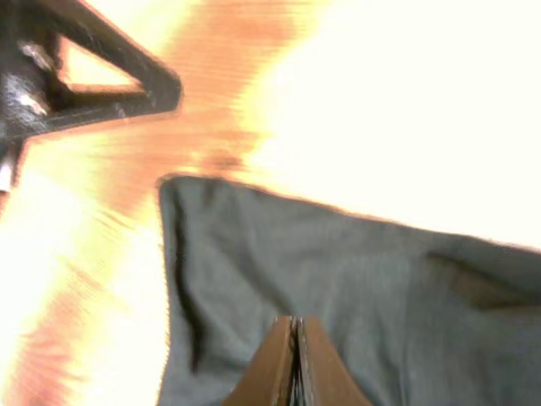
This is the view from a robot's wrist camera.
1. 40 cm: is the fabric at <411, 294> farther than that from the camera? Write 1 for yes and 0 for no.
0
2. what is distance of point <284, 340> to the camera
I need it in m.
It's roughly 0.076 m from the lens.
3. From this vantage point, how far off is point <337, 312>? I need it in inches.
7.9 in.
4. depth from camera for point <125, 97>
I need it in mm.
180 mm.
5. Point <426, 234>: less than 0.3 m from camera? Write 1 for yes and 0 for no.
1
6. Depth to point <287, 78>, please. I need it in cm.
Roughly 25.8 cm from the viewpoint.
